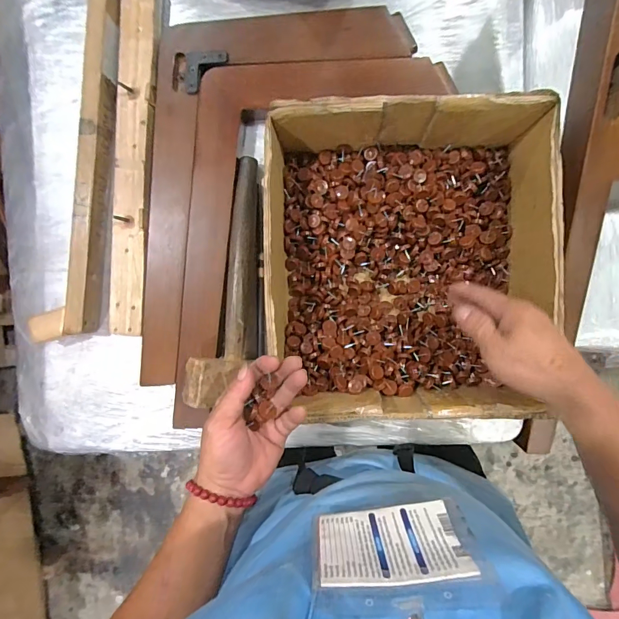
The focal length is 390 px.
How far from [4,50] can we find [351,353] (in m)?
0.622

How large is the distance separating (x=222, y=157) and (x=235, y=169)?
2.1 centimetres

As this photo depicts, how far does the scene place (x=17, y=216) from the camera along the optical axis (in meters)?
0.577

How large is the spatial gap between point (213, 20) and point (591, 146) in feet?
1.482

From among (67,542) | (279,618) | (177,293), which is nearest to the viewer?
(279,618)

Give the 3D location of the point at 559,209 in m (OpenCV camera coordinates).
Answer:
(0.240, -0.096, 0.377)

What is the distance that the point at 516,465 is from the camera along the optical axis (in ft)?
3.941

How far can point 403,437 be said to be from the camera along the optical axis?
1.682ft

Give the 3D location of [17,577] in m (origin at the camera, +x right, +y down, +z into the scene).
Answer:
(-0.823, 0.756, 1.108)

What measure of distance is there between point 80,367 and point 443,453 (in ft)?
1.735

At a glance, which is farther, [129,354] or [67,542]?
[67,542]

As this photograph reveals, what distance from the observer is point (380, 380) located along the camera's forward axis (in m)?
0.448

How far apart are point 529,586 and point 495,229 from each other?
36.3 cm

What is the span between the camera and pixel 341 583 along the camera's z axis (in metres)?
0.219

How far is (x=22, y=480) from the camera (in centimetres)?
112.1

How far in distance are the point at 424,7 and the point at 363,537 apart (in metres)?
0.590

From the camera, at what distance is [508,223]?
47.7 centimetres

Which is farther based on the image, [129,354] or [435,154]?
[129,354]

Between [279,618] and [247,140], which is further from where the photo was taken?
[247,140]

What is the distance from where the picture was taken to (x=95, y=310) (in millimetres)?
515

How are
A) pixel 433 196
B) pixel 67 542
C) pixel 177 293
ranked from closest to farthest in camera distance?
pixel 433 196 < pixel 177 293 < pixel 67 542

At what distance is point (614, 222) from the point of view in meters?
0.479

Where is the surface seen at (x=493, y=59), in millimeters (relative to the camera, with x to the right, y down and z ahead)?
(231, -313, 493)
